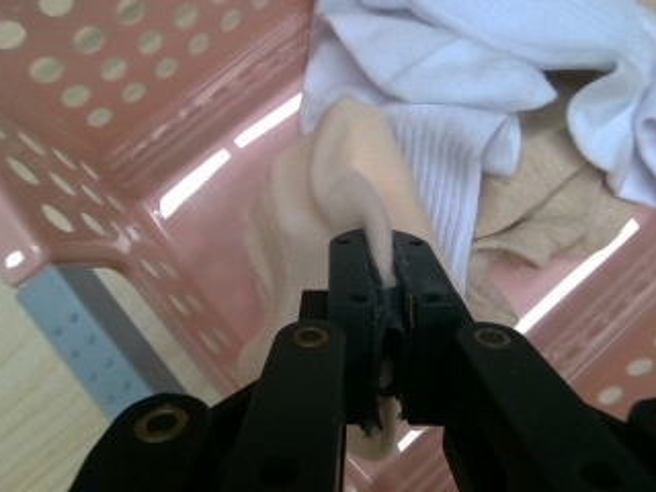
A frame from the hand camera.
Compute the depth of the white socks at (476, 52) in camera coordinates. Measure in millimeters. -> about 154 mm
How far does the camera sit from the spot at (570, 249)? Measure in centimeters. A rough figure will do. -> about 17 cm
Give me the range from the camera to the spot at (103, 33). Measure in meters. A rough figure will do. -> about 0.13 m
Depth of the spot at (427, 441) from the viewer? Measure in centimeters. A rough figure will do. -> about 17 cm
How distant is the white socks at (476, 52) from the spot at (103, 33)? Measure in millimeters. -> about 121 mm
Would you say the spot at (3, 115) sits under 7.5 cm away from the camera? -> nope
